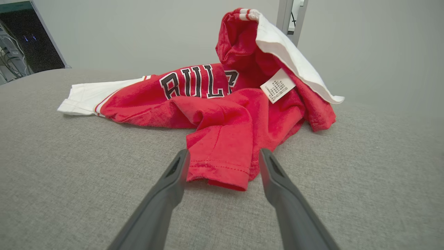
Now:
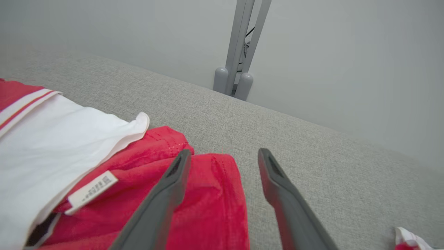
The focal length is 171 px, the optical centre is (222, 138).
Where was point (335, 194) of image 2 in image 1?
[367, 123]
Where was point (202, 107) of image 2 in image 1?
hidden
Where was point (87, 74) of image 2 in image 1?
hidden
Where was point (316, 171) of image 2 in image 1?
[349, 114]
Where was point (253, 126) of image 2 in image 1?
hidden
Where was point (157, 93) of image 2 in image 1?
hidden
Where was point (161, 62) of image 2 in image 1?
hidden
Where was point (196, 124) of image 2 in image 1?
hidden
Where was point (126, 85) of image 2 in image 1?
hidden
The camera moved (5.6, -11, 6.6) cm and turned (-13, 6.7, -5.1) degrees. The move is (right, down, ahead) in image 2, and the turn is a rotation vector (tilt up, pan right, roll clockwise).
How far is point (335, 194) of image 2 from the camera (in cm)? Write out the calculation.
Same point in image 1: (367, 123)
Lens distortion: small
With the camera's turn undone = (367, 123) rotated by (13, -6.7, 5.1) degrees = (342, 97)
Disparity in y = 97 − 194 = -97 px
Pixels from centre = 97 − 138 = -41 px
Depth = (focal length × move down − pixels from centre × move ahead) ÷ disparity = (171 × (-11) − (-41) × 6.6) ÷ (-97) = (-1881 − (-270.6)) ÷ (-97) = -1610.4 ÷ (-97) = 16.6 cm
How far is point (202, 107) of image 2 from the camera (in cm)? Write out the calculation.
Same point in image 1: hidden, so can't triangulate
Depth by eye ≈ 21.9 cm
